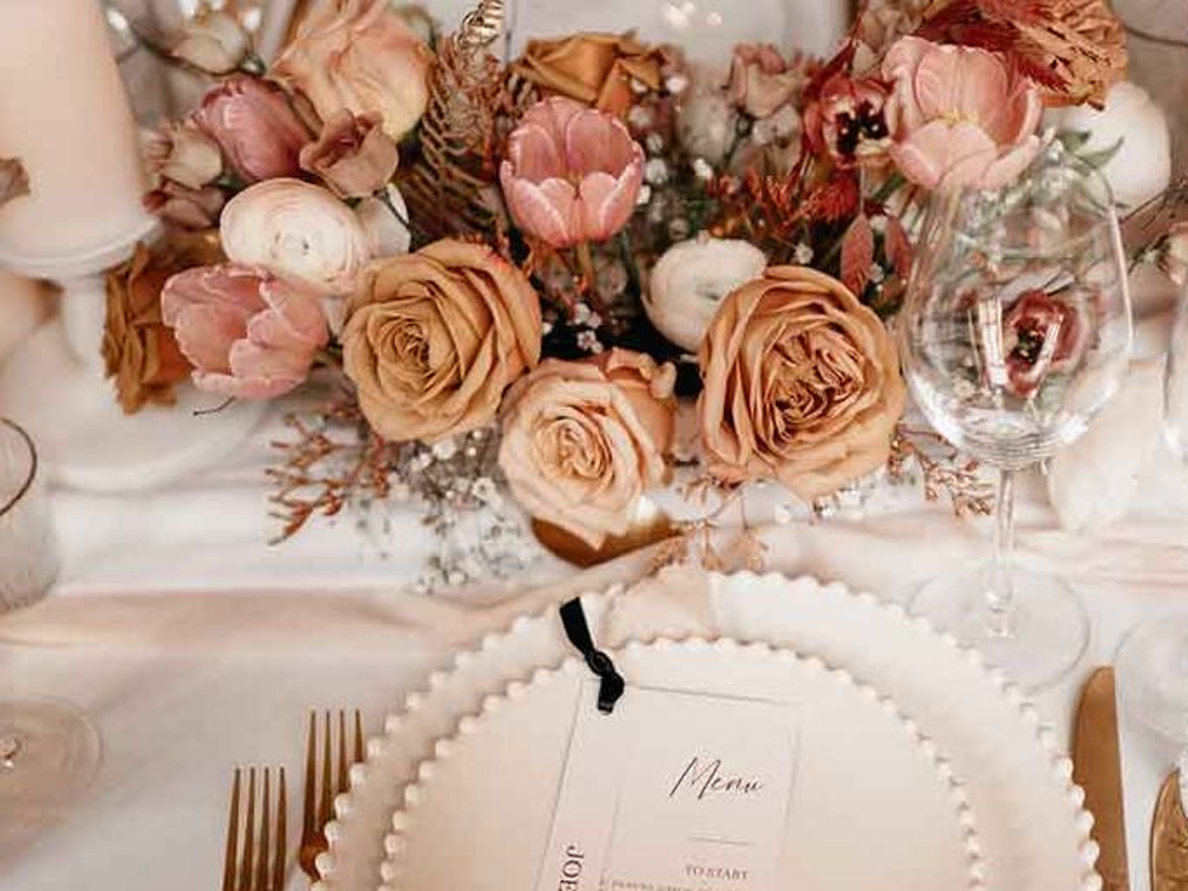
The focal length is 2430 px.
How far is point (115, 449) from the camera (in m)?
1.078
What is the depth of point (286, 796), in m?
0.946
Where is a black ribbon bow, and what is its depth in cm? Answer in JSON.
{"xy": [594, 655], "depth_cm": 94.5}
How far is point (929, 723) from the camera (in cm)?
92.2
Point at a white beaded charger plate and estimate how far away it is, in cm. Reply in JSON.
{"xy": [870, 655], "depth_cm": 94.7}
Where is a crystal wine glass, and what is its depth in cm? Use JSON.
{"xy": [1016, 378], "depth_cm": 92.1}
